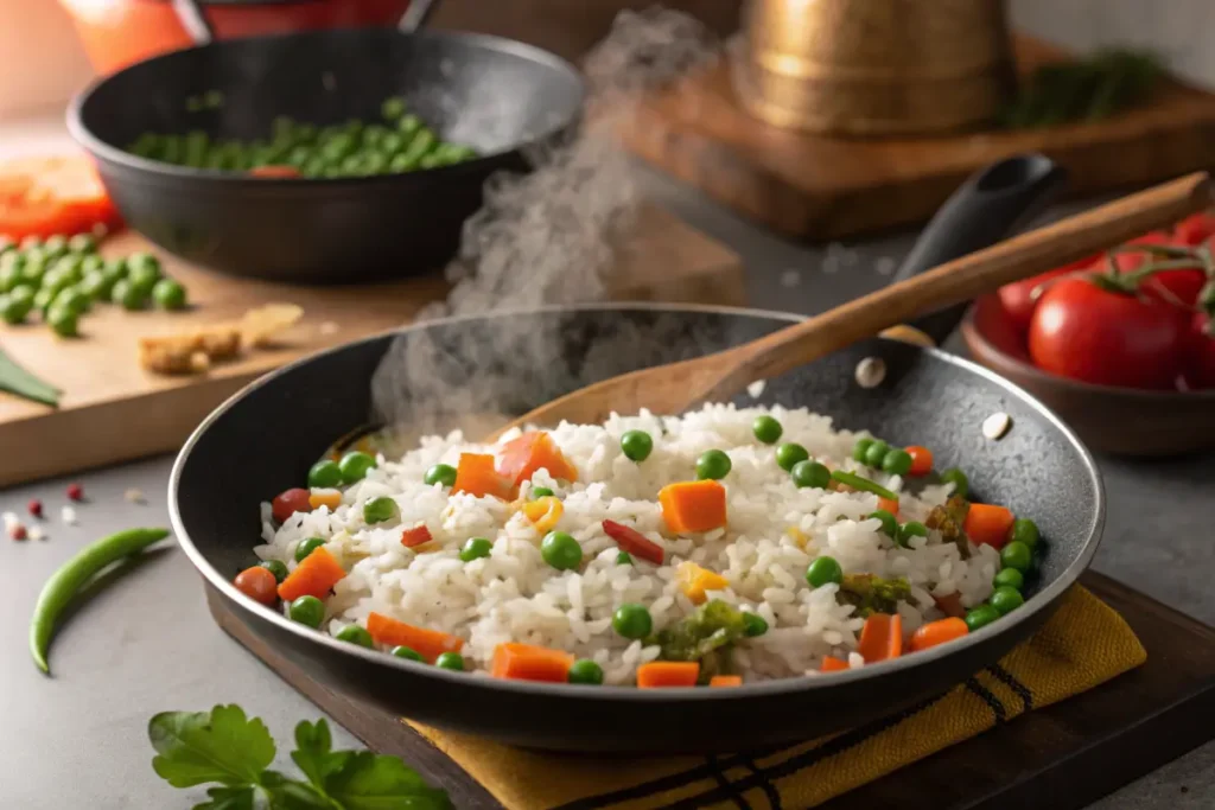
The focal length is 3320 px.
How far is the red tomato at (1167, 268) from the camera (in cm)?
121.0
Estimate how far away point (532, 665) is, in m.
0.983
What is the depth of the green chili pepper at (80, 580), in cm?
111.4
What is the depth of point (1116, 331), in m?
1.179
